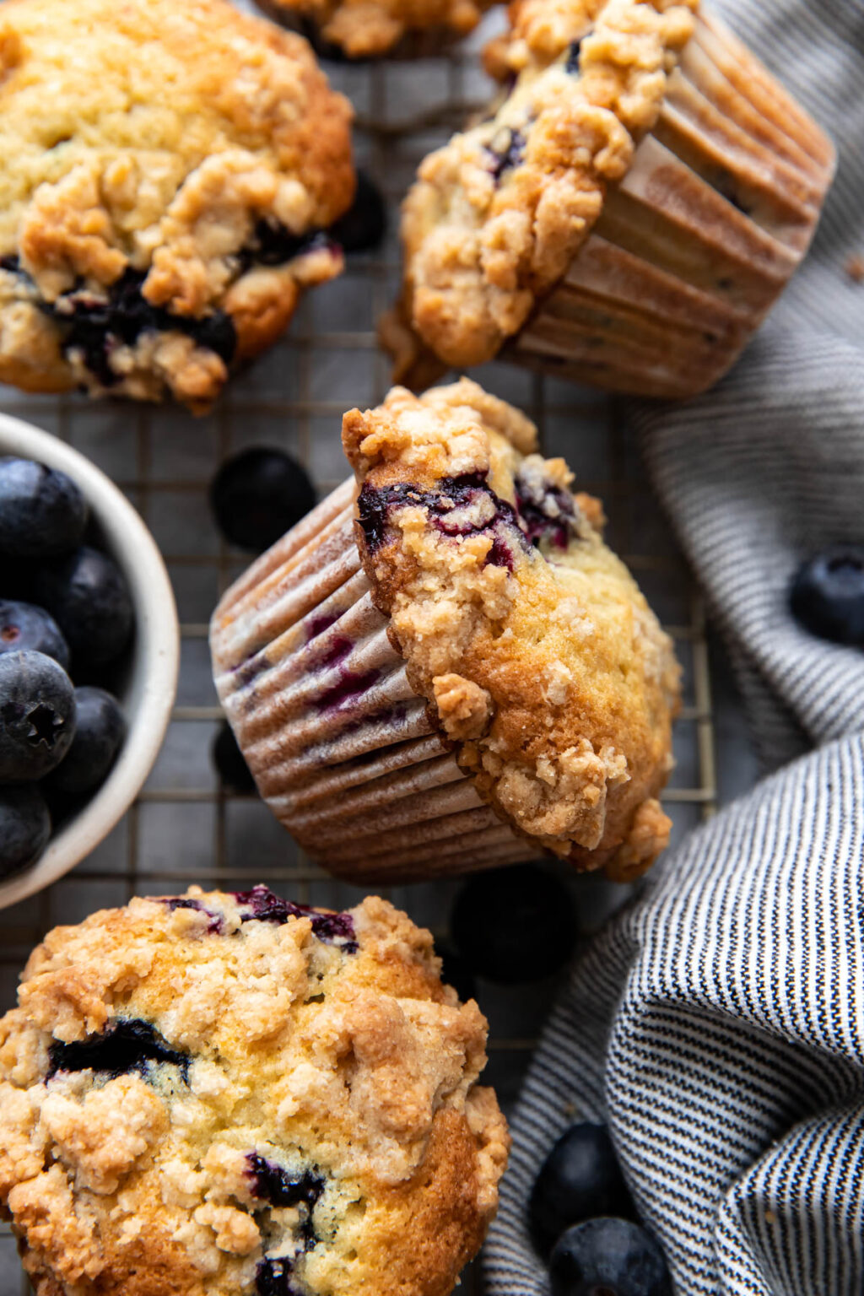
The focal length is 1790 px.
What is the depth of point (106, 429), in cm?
32.4
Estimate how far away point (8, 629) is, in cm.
26.4
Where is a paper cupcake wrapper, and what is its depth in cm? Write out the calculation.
Location: (342, 717)
Opposite edges: (264, 553), (423, 877)
Size in pixels = √((423 − 264)² + (877 − 553)²) = 361 px
Real size ≈ 5.3 cm
Depth = focal length × real size ÷ size in pixels = 1790 × 5.3 ÷ 361 = 26.3 cm
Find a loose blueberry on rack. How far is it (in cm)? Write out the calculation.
Location: (576, 1185)
Opposite edges: (537, 1250), (607, 1131)
Size in pixels = √((607 − 537)² + (1250 − 1131)²) = 138 px
Real size ≈ 2.1 cm
Depth = focal length × real size ÷ size in pixels = 1790 × 2.1 ÷ 138 = 27.2 cm
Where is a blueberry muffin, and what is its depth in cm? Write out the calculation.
Location: (452, 660)
Opposite edges: (351, 411), (530, 854)
Size in pixels = √((530 − 351)² + (854 − 411)²) = 478 px
Real size ≈ 6.7 cm
Depth = focal length × real size ÷ size in pixels = 1790 × 6.7 ÷ 478 = 25.1 cm
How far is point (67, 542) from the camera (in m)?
0.270
